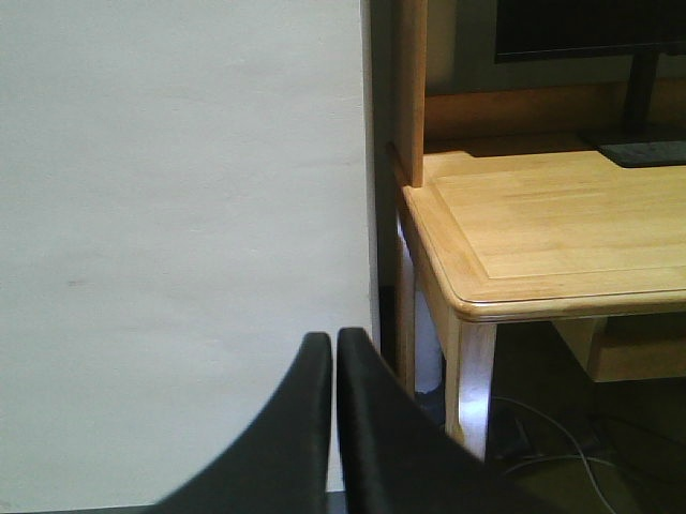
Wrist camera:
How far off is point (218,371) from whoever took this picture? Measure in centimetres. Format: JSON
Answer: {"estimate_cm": 91.7}
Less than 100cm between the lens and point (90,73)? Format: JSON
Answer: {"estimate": true}
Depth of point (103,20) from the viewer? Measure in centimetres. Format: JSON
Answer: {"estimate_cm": 66.3}
